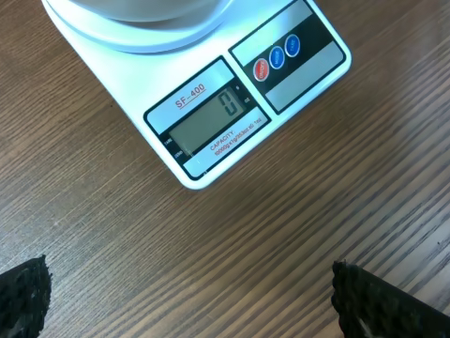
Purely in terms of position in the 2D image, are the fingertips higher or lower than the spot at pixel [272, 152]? The fingertips are lower in the 2D image.
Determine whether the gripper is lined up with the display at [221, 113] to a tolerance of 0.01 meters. No
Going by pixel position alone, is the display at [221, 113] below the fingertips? No.
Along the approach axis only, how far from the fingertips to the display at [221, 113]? Counting only the direction the gripper points, the display at [221, 113] is ahead of the jaw tips by 127 millimeters.
